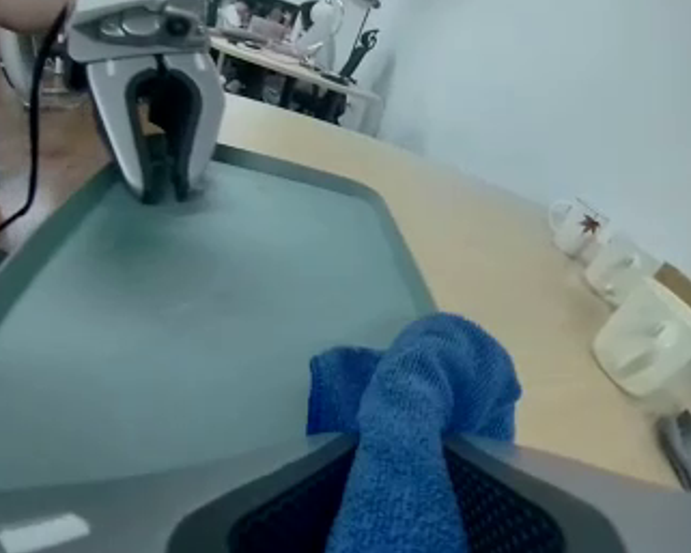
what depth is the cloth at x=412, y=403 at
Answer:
Approximately 0.105 meters
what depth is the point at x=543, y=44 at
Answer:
Approximately 0.980 meters
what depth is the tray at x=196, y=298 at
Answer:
Approximately 0.176 meters
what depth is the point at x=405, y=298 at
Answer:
Approximately 0.234 meters
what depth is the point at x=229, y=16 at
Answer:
Approximately 2.684 meters
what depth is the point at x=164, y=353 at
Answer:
Approximately 0.143 meters
